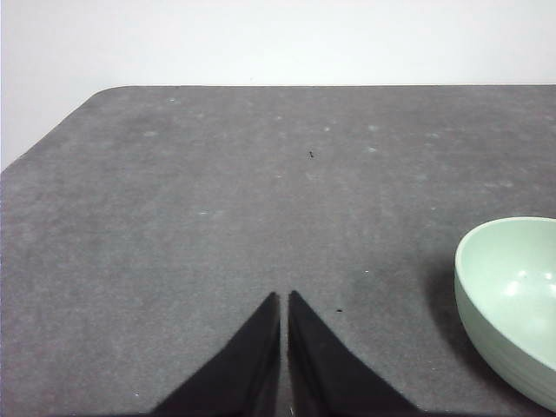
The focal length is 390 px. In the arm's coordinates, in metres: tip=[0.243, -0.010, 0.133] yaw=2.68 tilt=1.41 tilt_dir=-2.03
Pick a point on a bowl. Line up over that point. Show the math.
Bowl: pixel (506, 256)
Going straight down, the gripper lands: below the picture
Offset right in the picture: about 0.152 m
Offset up in the picture: about 0.129 m
Picture right, in the arm's axes = (cos(yaw), sin(yaw)) = (cos(2.68), sin(2.68)) = (-0.895, 0.445)
Picture up, in the arm's axes = (-sin(yaw), cos(yaw)) = (-0.445, -0.895)
Move = offset right * picture right + offset up * picture up = 0.152 * (-0.895, 0.445) + 0.129 * (-0.445, -0.895) = (-0.193, -0.048) m
Goal = tip + move = (0.243, -0.010) + (-0.193, -0.048) = (0.050, -0.058) m
Length of the move = sqrt((-0.193)^2 + (-0.048)^2) = 0.199 m
Lined up already (within 0.02 m)? 0.199 >= 0.02, so no
